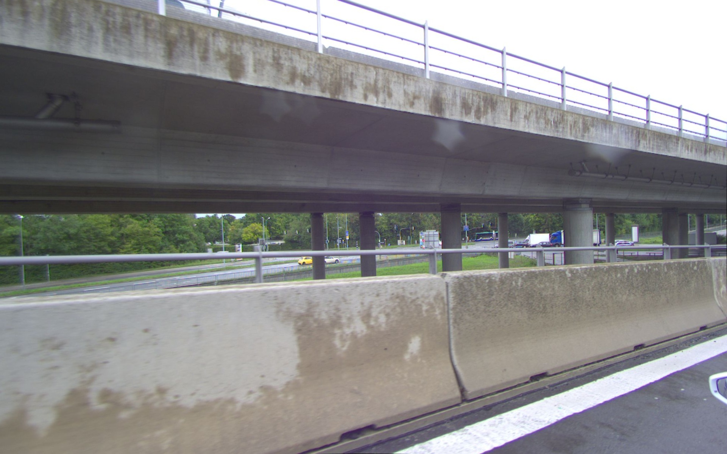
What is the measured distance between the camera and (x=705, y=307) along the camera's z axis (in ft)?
19.9

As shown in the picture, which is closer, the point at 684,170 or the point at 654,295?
the point at 654,295

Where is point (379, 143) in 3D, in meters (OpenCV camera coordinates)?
(0.36, -2.23, 10.03)

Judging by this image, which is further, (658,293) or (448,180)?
(448,180)

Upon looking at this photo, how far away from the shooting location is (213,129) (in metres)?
8.13

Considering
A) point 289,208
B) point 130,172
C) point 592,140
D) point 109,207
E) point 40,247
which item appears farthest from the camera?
point 40,247

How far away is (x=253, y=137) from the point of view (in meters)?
8.71

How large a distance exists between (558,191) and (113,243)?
267 feet

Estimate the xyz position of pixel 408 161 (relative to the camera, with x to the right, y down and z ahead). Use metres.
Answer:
(1.27, -1.97, 11.23)

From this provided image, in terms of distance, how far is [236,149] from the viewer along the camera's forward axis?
340 inches

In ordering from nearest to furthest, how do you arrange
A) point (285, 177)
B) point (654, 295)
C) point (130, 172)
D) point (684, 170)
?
point (654, 295) < point (130, 172) < point (285, 177) < point (684, 170)

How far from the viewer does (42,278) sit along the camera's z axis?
212 feet

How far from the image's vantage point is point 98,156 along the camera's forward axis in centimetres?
739

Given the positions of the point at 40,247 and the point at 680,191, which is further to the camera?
the point at 40,247

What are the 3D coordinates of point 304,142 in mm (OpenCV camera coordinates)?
(-1565, -2123, 9419)

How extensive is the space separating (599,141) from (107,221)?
85114mm

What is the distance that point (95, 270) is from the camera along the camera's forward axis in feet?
230

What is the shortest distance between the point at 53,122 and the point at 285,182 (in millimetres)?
4650

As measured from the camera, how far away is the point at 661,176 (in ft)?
54.9

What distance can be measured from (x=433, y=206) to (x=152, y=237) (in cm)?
6774

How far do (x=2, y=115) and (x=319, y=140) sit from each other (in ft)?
18.8

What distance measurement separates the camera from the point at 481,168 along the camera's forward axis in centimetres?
1287

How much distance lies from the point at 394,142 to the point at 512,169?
19.3 feet
